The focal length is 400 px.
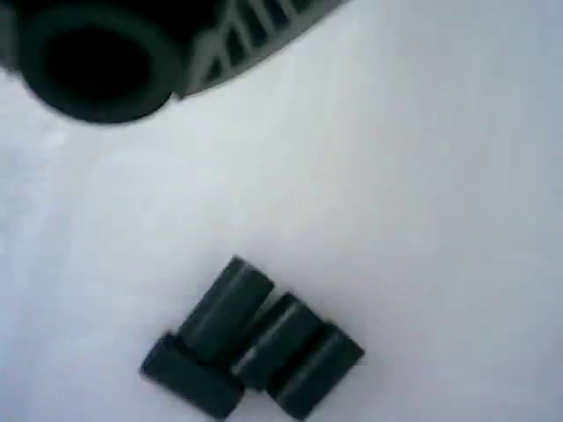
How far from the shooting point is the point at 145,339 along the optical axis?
296 millimetres

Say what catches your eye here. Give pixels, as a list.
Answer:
- black sleeve [89,70]
